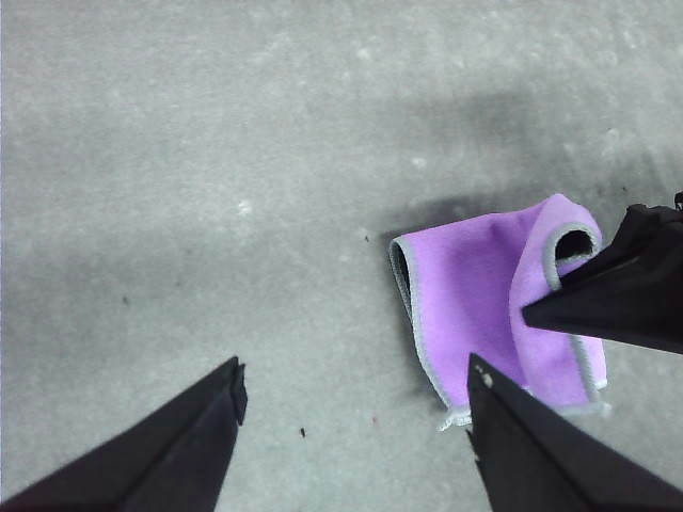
> is the camera less than 20 centimeters away from pixel (43, 168)
no
> From the camera, how far is pixel (418, 64)?
36.8 centimeters
> Find the distance between pixel (310, 371) and the camera.
29.2 centimeters
> Determine the distance from pixel (359, 61) to pixel (310, 371).
22.3 centimeters
